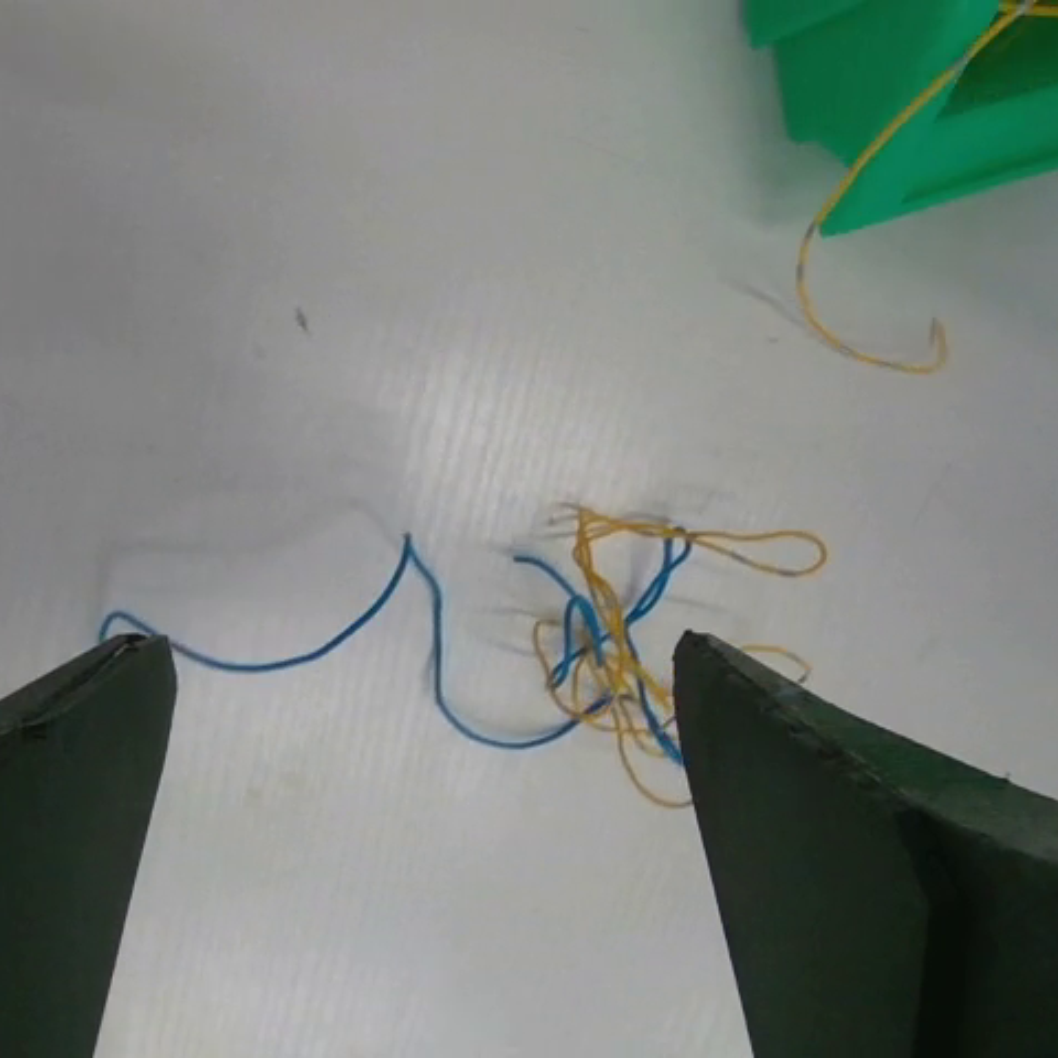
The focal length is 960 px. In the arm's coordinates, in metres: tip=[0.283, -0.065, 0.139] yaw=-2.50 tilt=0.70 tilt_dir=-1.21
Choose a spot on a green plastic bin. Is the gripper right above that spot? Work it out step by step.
Green plastic bin: pixel (1050, 104)
Where the gripper would land: (312, 516)
Offset right in the image ~ 0.184 m
Offset up in the image ~ 0.109 m
Image right, in the arm's axes = (cos(yaw), sin(yaw)) = (cos(-2.50), sin(-2.50)) = (-0.801, -0.598)
Image up, in the arm's axes = (-sin(yaw), cos(yaw)) = (0.598, -0.801)
Move = offset right * image right + offset up * image up = 0.184 * (-0.801, -0.598) + 0.109 * (0.598, -0.801) = (-0.082, -0.197) m
Target = tip + move = (0.283, -0.065) + (-0.082, -0.197) = (0.201, -0.262) m
Distance to move = sqrt((-0.082)**2 + (-0.197)**2) = 0.213 m
Lined up (within 0.02 m)? 0.213 >= 0.02, so no
